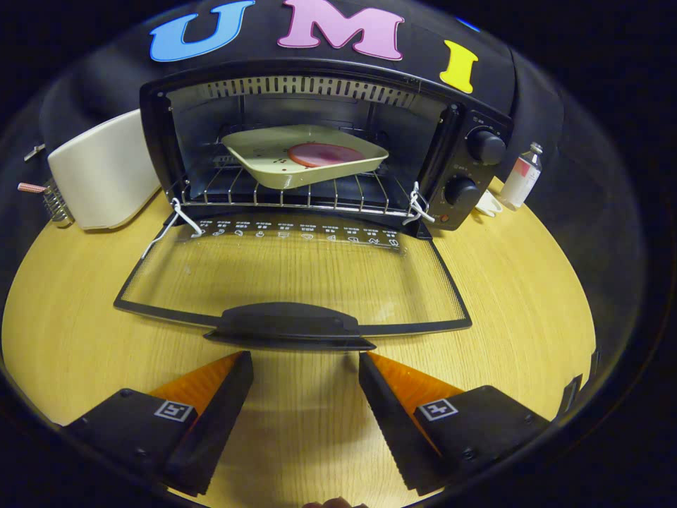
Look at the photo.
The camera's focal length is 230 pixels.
Which object, pixel 214,345 or pixel 181,272, has more distance to the camera? Format: JSON
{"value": "pixel 181,272"}

what is distance of pixel 412,126 to the camera
Give it in inches. Format: JSON
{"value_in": 7.8}

Quick one: depth of pixel 312,353 (inches)? Format: JSON
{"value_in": 6.2}

Pixel 452,220 or pixel 333,286, which one's closer? Format: JSON
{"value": "pixel 333,286"}

How far away from the viewer does pixel 125,351 sit (inches)? Format: JSON
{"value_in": 4.6}

Estimate the distance that separates pixel 214,345 and pixel 125,351. Give it in inches. Format: JSON
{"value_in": 3.7}

Measure how far pixel 452,220 and pixel 412,126 are from each other. Give it in inches. Format: JSON
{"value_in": 5.0}

